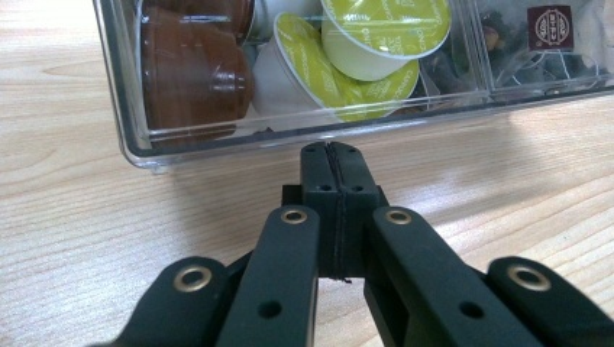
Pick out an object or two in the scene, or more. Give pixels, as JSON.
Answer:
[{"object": "clear capsule box", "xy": [138, 138]}]

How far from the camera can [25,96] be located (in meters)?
0.17

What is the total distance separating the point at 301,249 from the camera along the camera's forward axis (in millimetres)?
66

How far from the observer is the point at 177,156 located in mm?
87

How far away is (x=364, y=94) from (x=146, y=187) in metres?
0.12

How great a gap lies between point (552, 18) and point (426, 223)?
131 millimetres

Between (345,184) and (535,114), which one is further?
(535,114)

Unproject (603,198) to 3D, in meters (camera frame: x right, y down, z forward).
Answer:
(0.209, 0.018, 0.218)

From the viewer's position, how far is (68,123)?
0.554 feet

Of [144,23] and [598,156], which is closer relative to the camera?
[144,23]

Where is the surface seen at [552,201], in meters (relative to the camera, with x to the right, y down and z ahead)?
(0.165, 0.019, 0.207)

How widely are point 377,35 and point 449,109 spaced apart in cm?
3.9

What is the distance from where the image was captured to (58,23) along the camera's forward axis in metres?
0.20

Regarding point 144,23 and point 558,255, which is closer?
point 144,23

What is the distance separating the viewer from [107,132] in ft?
0.56

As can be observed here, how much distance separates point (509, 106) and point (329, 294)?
113 millimetres

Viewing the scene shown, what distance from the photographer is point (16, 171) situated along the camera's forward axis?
0.15 m

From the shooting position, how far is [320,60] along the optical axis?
115mm
